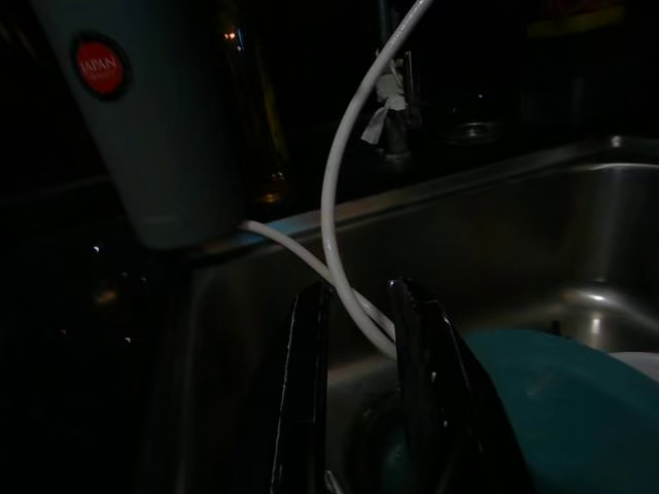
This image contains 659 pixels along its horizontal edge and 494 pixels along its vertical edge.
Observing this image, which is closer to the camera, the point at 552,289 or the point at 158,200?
the point at 158,200

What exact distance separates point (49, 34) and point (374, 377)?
442 mm

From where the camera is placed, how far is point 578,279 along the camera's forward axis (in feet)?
1.761

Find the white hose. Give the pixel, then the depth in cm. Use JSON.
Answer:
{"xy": [328, 200], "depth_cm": 33.4}

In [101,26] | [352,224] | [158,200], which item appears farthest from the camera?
[352,224]

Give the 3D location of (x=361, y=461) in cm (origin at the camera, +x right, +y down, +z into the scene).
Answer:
(2.5, 18.6, 35.2)

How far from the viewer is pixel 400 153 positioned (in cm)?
50.3

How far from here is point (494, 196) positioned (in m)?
0.475

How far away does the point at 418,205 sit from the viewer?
18.35 inches

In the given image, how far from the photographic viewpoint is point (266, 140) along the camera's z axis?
0.437 meters

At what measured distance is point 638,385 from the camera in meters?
0.384

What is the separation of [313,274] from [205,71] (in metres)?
0.222

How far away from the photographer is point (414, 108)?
441 millimetres

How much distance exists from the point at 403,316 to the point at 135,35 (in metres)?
0.318

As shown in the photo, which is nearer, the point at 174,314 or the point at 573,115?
the point at 174,314

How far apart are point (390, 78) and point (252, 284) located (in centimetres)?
26.7

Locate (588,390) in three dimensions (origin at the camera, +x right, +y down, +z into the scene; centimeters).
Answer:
(24.3, 13.9, 38.9)

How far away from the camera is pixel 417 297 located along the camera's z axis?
3.56 inches
